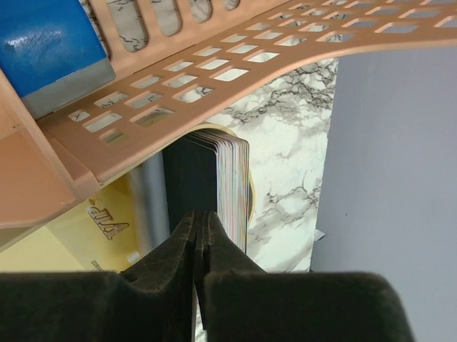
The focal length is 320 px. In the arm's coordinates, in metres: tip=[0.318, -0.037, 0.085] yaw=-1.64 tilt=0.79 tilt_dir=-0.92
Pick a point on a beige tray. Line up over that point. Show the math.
Beige tray: at (1, 172)
Where the gripper would land: (145, 179)
Offset right in the image: about -0.071 m
Offset up in the image: about 0.030 m
Image right, in the arm's axes = (cos(yaw), sin(yaw)) = (cos(-1.64), sin(-1.64)) = (-0.069, -0.998)
Image up, in the arm's axes = (-sin(yaw), cos(yaw)) = (0.998, -0.069)
Move = offset right * image right + offset up * image up = -0.071 * (-0.069, -0.998) + 0.030 * (0.998, -0.069) = (0.035, 0.069) m
Target = tip + move = (0.318, -0.037) + (0.035, 0.069) = (0.353, 0.032) m
Distance to move = sqrt(0.035^2 + 0.069^2) = 0.077 m
Lined up before moving (within 0.02 m)? 0.077 >= 0.02, so no
